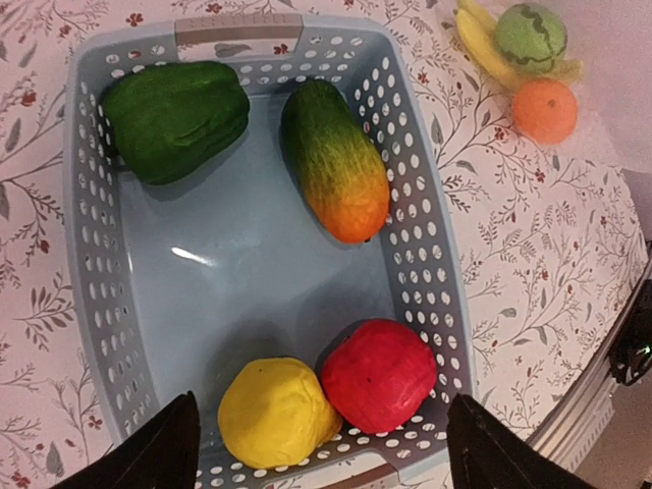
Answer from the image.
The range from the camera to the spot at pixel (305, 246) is 10.0 inches.
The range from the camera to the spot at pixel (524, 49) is 11.2 inches.
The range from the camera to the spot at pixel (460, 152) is 12.4 inches.
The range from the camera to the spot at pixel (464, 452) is 3.1 inches.
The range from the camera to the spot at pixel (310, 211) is 10.2 inches.
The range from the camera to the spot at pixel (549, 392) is 12.5 inches.
